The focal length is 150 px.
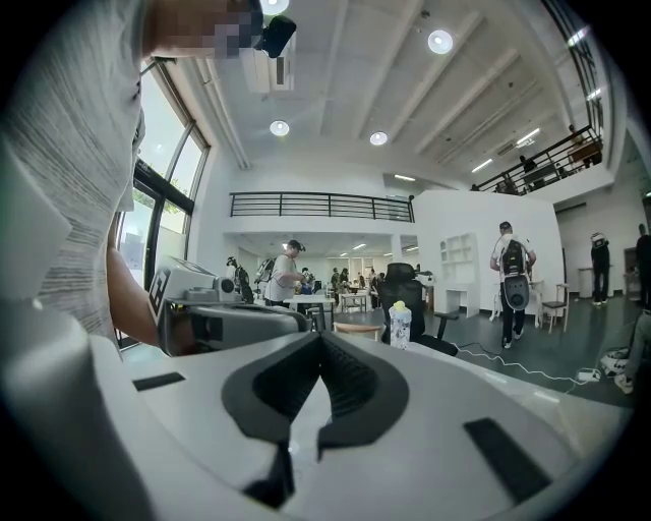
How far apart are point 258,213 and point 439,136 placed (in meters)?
6.951

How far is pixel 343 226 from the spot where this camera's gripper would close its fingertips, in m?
4.432

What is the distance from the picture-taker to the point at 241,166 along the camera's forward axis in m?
4.134

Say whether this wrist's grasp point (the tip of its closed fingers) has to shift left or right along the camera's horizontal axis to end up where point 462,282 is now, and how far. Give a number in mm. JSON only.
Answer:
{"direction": "right", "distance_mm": 3375}

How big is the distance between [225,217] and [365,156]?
5.050m

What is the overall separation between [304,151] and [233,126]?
237.6cm

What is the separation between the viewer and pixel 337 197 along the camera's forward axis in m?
4.602

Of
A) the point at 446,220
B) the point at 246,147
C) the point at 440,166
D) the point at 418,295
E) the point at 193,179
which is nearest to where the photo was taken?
the point at 418,295

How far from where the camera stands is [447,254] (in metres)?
3.369

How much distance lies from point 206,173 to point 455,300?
6.812m

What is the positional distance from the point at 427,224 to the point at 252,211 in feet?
17.388

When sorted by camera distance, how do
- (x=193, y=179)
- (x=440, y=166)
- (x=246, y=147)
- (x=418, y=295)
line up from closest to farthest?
(x=418, y=295)
(x=193, y=179)
(x=246, y=147)
(x=440, y=166)

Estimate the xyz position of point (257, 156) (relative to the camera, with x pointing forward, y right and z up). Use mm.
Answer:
(4299, -2163, 3297)

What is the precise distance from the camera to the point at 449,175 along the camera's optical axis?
17.342 feet

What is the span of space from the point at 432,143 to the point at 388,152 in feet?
6.122

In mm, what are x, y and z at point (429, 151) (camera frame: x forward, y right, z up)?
(4705, 4286, 4233)

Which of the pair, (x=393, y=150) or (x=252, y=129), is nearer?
(x=252, y=129)

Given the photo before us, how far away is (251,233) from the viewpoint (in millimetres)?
4138

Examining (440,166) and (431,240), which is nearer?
(431,240)

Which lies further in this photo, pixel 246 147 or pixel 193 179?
pixel 246 147

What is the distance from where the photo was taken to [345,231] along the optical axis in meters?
4.392

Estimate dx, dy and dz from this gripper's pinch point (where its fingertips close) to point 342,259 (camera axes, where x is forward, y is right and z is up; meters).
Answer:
(6.336, 0.807, -0.116)

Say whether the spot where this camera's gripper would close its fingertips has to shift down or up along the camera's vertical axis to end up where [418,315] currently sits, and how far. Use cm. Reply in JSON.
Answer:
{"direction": "down", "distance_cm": 53.9}

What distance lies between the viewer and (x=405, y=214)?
16.262 feet

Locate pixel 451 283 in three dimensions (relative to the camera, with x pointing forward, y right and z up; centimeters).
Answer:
(307.0, 311.8, -67.0)

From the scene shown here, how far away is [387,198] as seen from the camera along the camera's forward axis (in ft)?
15.920

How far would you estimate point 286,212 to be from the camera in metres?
4.390
